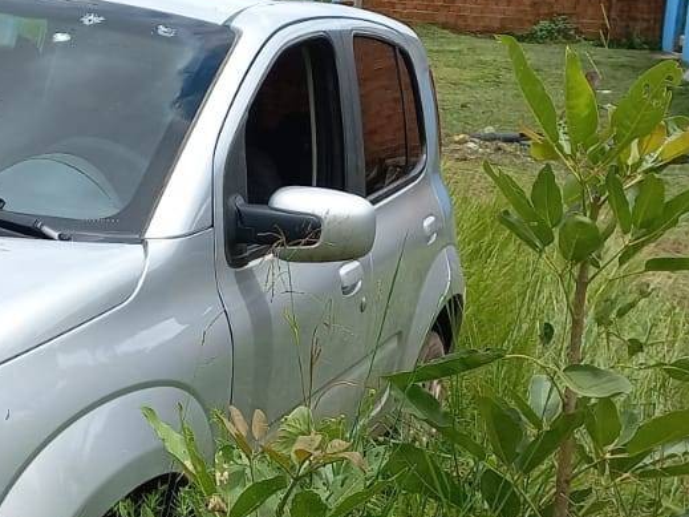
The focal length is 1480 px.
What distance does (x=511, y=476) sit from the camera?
2.66 meters

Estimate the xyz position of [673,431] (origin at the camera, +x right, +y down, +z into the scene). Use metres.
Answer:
(0.51, 0.28, 2.43)

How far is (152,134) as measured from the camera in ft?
10.6

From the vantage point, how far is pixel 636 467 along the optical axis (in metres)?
2.56

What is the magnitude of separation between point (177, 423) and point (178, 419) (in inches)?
0.4

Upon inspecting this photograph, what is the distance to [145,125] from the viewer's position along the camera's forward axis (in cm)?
325

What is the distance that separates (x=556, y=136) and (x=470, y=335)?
2.74m

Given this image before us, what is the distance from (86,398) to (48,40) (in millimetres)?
1259

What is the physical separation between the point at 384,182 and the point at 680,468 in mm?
1858

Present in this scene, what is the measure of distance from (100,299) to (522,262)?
348cm

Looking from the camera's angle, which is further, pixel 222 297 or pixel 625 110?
pixel 222 297

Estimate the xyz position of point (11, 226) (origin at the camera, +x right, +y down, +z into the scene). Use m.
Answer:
(-0.66, -0.07, 2.89)

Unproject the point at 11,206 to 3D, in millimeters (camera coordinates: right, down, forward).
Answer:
(-687, -109, 2995)

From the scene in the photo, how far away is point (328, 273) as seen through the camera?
3578 millimetres

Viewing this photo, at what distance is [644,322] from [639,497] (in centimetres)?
225

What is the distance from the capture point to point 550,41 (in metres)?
28.3

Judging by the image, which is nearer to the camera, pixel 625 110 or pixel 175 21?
pixel 625 110

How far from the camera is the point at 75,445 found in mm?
2432

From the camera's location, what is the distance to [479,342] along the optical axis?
5.16 m

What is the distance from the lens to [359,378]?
12.4 feet
